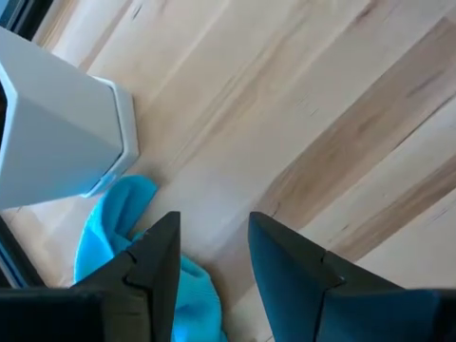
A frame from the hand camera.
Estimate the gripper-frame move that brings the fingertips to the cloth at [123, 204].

left: 3.0 in; down: 3.0 in; forward: 6.9 in

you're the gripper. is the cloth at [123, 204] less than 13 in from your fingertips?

yep

